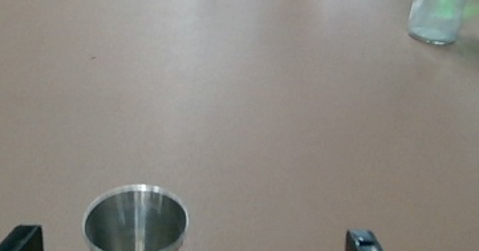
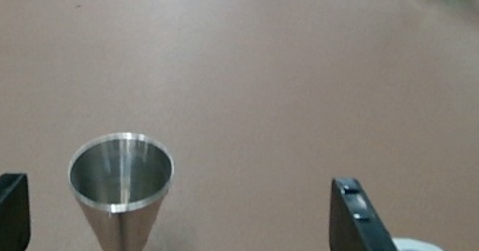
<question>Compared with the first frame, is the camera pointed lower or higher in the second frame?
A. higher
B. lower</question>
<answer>B</answer>
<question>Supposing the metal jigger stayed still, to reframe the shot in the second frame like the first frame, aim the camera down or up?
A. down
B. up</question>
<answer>B</answer>
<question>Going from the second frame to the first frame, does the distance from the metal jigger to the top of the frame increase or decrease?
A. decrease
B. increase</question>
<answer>B</answer>
